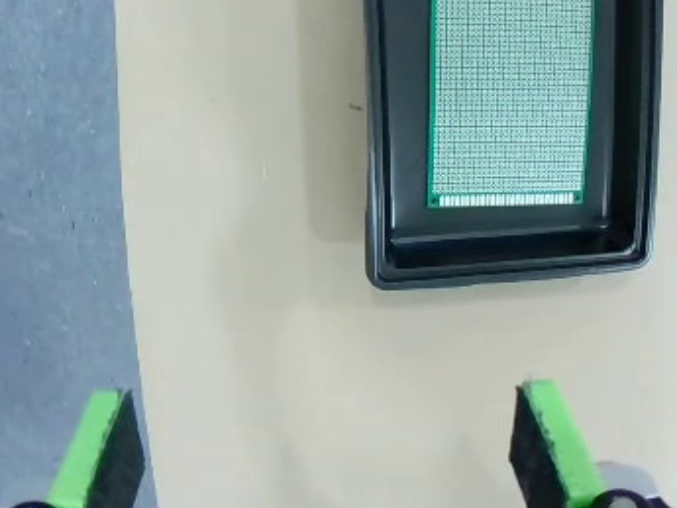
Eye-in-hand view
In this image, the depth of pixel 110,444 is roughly 12.3cm.
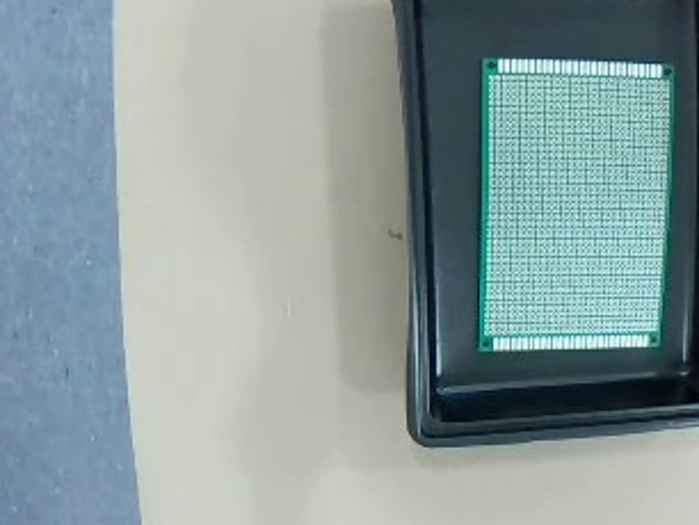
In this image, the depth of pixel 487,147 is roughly 32.1cm.
